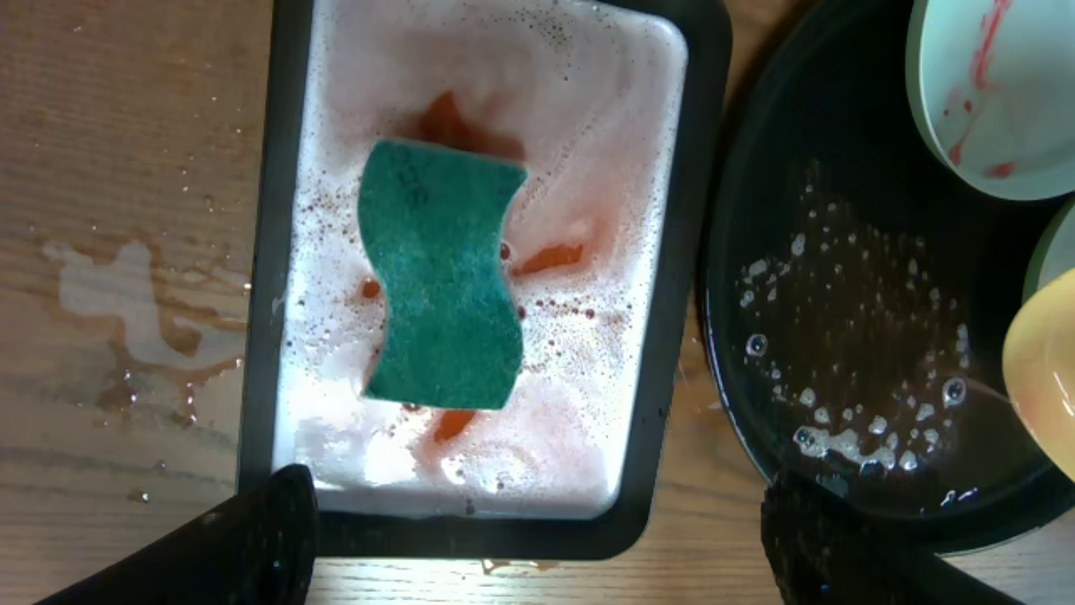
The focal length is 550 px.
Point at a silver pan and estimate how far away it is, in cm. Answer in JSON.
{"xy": [706, 168], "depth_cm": 27.8}
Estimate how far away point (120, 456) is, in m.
0.251
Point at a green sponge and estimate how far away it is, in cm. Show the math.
Pixel: (440, 278)
Endpoints: (438, 407), (443, 146)
Apparent size = sqrt((443 - 438)^2 + (407 - 146)^2) = 261 px
Physical size ≈ 11.6 cm
Distance = focal length * physical size / apparent size = 550 * 11.6 / 261 = 24.4 cm
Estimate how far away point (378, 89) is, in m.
0.246
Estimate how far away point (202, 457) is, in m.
0.258
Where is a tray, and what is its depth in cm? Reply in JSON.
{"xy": [640, 404], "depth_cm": 28.5}
